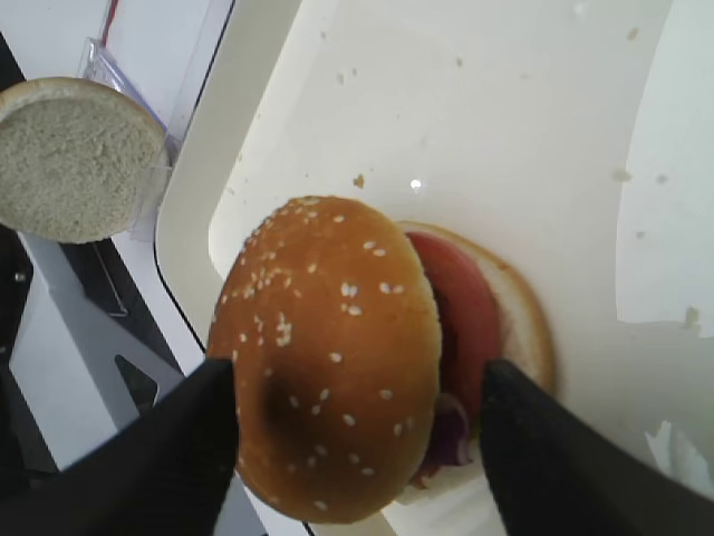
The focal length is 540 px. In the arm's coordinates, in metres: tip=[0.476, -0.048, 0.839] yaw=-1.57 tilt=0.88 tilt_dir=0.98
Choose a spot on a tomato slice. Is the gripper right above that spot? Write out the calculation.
Tomato slice: pixel (457, 303)
Spot straight below the gripper: (359, 402)
Error right in the image ≈ -0.002 m
Error up in the image ≈ 0.021 m
Image right, in the arm's axes = (cos(yaw), sin(yaw)) = (cos(-1.57), sin(-1.57)) = (0.001, -1.000)
Image up, in the arm's axes = (-sin(yaw), cos(yaw)) = (1.000, 0.001)
Move = error right * image right + error up * image up = -0.002 * (0.001, -1.000) + 0.021 * (1.000, 0.001) = (0.021, 0.002) m
New position = tip + move = (0.476, -0.048) + (0.021, 0.002) = (0.497, -0.046) m
Distance to move = sqrt(0.021^2 + 0.002^2) = 0.021 m
Lined up (within 0.02 m)? 0.021 >= 0.02, so no
